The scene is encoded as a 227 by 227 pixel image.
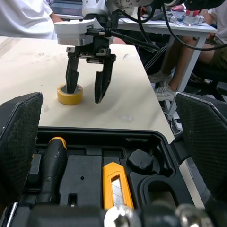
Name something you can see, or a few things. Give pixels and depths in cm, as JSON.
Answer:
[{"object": "yellow tape roll", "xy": [70, 96], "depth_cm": 33.0}]

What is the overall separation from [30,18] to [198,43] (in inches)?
36.30

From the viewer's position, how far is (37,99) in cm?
8.9

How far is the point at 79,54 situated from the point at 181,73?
3.838 feet

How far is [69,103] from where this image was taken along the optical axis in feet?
1.105

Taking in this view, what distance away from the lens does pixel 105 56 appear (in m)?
0.295

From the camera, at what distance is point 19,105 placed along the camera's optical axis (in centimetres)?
7.0

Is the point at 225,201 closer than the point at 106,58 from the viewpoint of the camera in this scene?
Yes

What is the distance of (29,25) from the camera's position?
819mm

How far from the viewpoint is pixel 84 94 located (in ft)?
1.229

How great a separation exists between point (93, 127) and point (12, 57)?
1.209 ft

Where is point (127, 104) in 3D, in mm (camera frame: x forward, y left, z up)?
(368, -27, 18)

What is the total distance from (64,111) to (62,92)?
0.036 meters

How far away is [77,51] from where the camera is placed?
0.953 feet

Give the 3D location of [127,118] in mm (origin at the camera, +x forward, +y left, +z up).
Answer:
(329, -25, -9)

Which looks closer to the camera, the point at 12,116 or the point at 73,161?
the point at 12,116

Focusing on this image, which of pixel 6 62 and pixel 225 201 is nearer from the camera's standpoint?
pixel 225 201

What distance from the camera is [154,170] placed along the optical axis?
218mm
